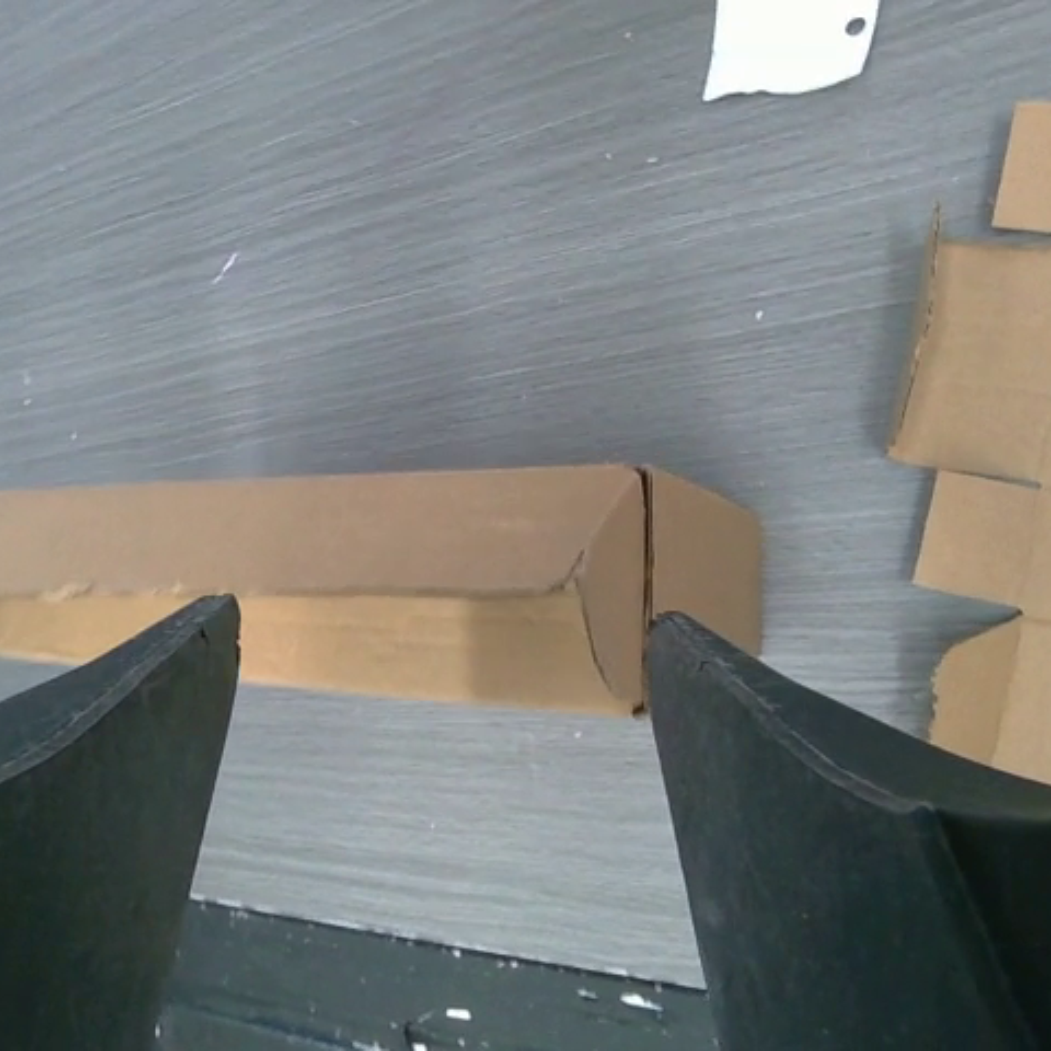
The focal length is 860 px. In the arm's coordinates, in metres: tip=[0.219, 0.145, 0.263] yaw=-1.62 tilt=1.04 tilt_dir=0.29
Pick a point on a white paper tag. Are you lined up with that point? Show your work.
White paper tag: at (774, 44)
Where the gripper would land if it went straight down: (547, 619)
Error right in the image ≈ 0.023 m
Error up in the image ≈ 0.240 m
Image right, in the arm's axes = (cos(yaw), sin(yaw)) = (cos(-1.62), sin(-1.62)) = (-0.049, -0.999)
Image up, in the arm's axes = (-sin(yaw), cos(yaw)) = (0.999, -0.049)
Move = error right · image right + error up · image up = 0.023 · (-0.049, -0.999) + 0.240 · (0.999, -0.049) = (0.239, -0.035) m
Target = tip + move = (0.219, 0.145) + (0.239, -0.035) = (0.458, 0.110) m
Length of the move = √(0.239² + (-0.035)²) = 0.242 m
Lined up (within 0.02 m)? 0.242 ≥ 0.02, so no
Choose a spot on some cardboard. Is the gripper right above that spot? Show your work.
Cardboard: at (443, 585)
Where the gripper would land if it went straight down: (547, 619)
Error right in the image ≈ -0.021 m
Error up in the image ≈ 0.007 m
Image right, in the arm's axes = (cos(yaw), sin(yaw)) = (cos(-1.62), sin(-1.62)) = (-0.049, -0.999)
Image up, in the arm's axes = (-sin(yaw), cos(yaw)) = (0.999, -0.049)
Move = error right · image right + error up · image up = -0.021 · (-0.049, -0.999) + 0.007 · (0.999, -0.049) = (0.008, 0.021) m
Target = tip + move = (0.219, 0.145) + (0.008, 0.021) = (0.227, 0.166) m
Length of the move = √(0.008² + 0.021²) = 0.022 m
Lined up (within 0.02 m)? 0.022 ≥ 0.02, so no
